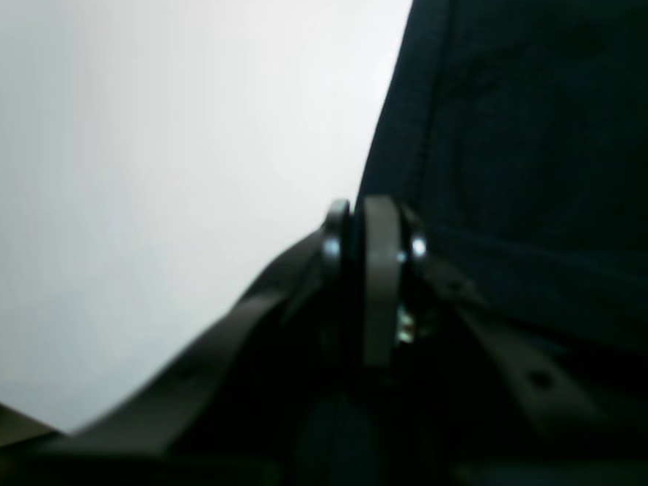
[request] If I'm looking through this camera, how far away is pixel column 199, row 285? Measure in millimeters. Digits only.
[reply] 189
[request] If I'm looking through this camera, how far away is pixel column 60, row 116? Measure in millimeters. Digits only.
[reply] 206
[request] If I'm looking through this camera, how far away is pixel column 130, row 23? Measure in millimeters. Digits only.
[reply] 209
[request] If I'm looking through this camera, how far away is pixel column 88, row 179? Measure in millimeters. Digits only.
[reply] 203
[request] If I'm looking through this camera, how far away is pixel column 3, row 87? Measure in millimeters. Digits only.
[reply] 207
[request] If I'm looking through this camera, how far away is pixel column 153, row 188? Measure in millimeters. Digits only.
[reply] 199
